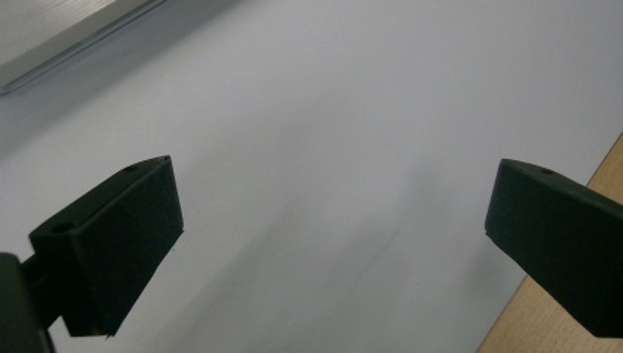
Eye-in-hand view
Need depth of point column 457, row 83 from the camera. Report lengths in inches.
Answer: 6.5 inches
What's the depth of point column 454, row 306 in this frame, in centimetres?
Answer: 11.5 centimetres
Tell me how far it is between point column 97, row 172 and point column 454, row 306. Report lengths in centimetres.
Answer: 16.5 centimetres
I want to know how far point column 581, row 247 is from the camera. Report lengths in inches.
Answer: 2.5 inches
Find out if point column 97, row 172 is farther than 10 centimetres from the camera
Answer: yes
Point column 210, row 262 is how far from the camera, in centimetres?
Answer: 12.7 centimetres
